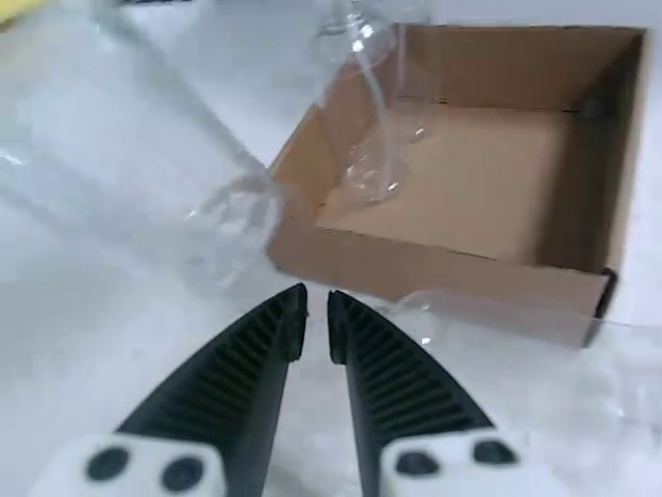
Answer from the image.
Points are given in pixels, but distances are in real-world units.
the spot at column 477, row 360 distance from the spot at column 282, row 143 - 9in
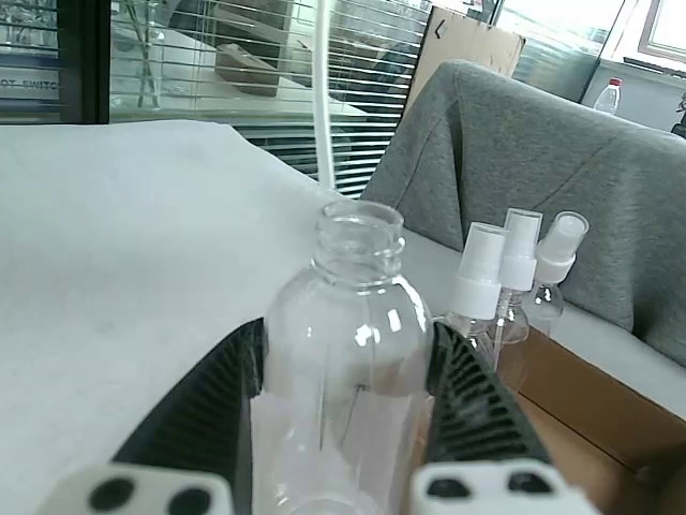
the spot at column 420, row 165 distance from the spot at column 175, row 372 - 13in
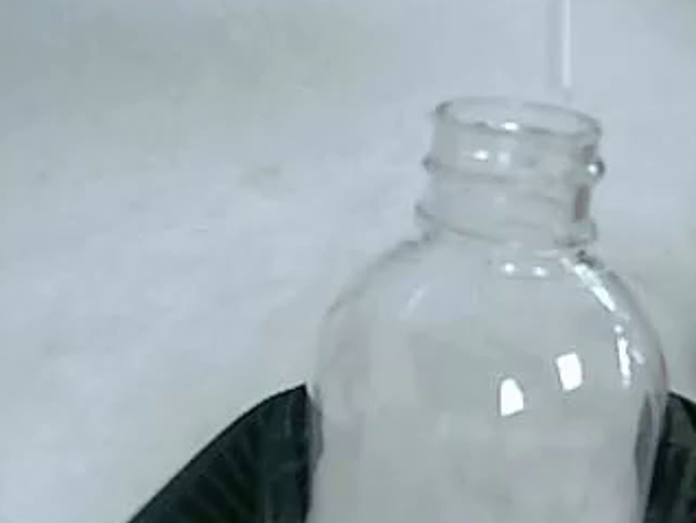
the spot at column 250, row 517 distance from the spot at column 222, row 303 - 8in
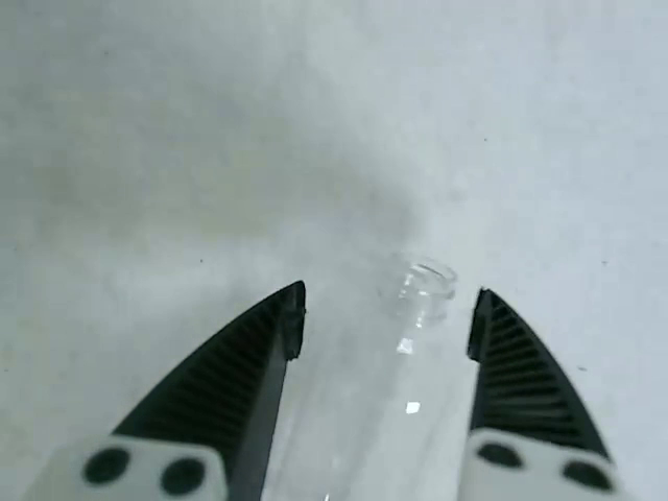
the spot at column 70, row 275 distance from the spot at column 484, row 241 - 5in
